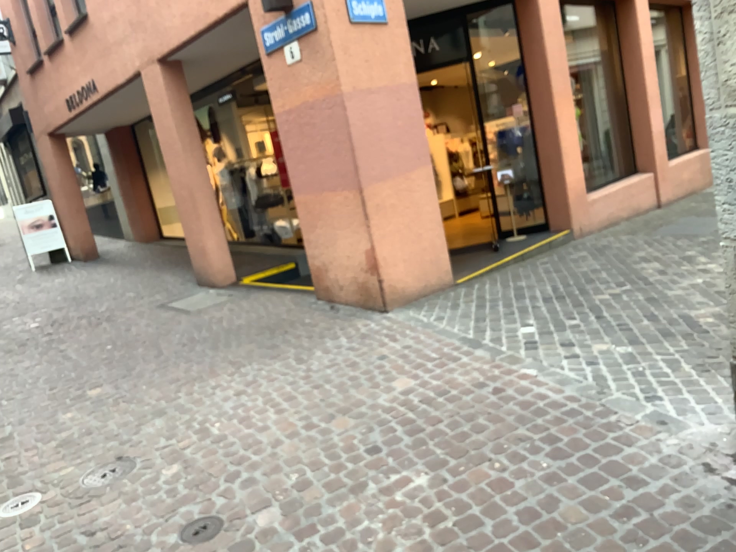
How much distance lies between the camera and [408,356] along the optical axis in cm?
408

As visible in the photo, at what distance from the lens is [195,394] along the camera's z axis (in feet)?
13.5

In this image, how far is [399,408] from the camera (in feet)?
11.0

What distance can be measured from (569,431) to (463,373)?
0.94m

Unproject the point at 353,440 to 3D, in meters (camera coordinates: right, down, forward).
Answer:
(-0.04, 0.82, 3.10)

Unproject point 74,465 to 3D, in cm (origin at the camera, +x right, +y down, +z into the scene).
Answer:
(-159, 105, 342)

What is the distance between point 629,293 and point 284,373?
2703 millimetres

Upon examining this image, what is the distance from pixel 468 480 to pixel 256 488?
3.21ft

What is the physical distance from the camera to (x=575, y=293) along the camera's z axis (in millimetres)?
4957

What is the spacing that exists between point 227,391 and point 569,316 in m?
2.42

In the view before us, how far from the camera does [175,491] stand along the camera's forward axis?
9.69 feet

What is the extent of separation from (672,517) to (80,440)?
3.23m

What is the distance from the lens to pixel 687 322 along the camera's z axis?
3949 millimetres

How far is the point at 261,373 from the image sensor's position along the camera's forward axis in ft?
13.9

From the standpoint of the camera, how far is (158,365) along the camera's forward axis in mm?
4852

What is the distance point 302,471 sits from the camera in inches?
114

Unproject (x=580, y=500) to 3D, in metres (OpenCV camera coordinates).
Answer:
(0.81, 0.83, 2.29)

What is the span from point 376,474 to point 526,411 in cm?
82
